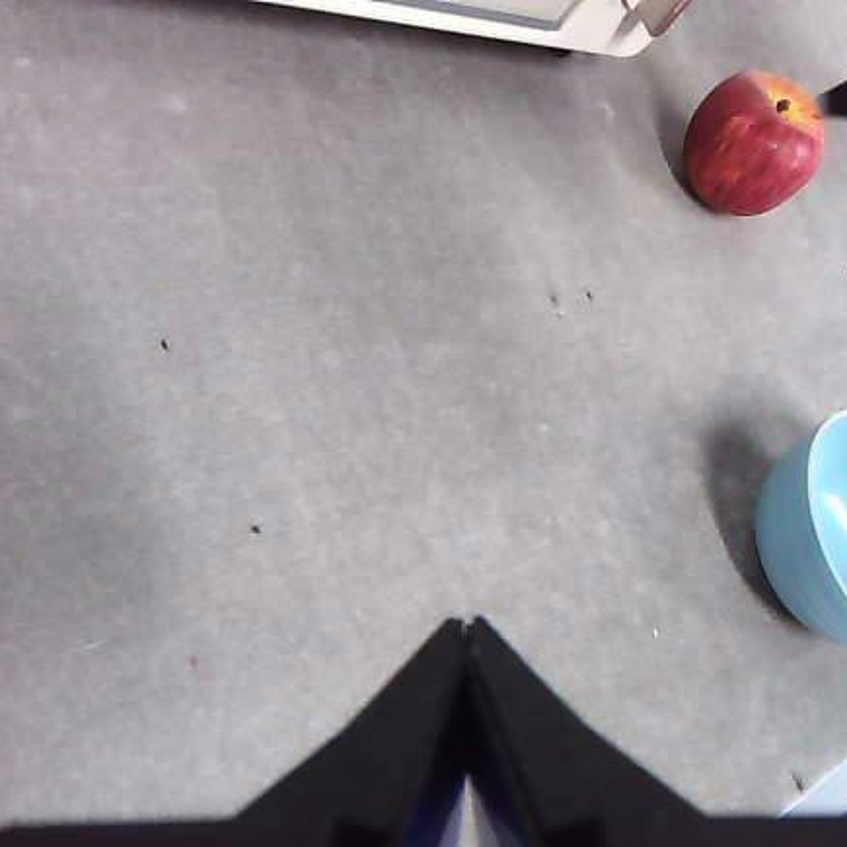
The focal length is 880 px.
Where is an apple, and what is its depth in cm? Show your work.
Pixel: (754, 141)
Endpoints: (706, 97), (797, 188)
Apparent span = sqrt((797 - 706)^2 + (188 - 97)^2) = 129 px
Real span ≈ 7.2 cm
Depth = focal length * real span / apparent span = 880 * 7.2 / 129 = 49.1 cm
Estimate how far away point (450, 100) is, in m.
0.438
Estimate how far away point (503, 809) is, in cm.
9.1
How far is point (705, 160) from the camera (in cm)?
50.1
